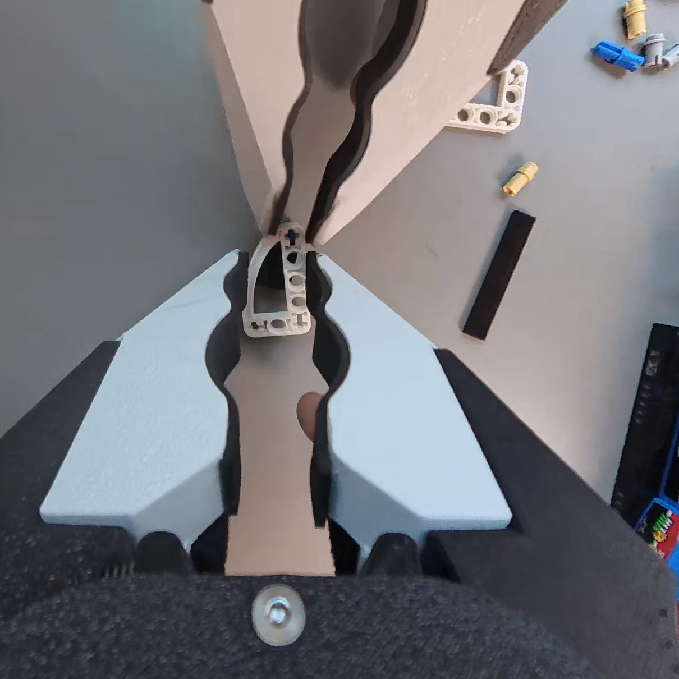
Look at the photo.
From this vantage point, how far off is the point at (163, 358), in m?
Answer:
0.087 metres
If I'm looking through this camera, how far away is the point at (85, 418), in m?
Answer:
0.074 metres
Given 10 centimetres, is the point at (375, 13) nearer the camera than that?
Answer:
No
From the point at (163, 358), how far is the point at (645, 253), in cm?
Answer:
17.9 centimetres
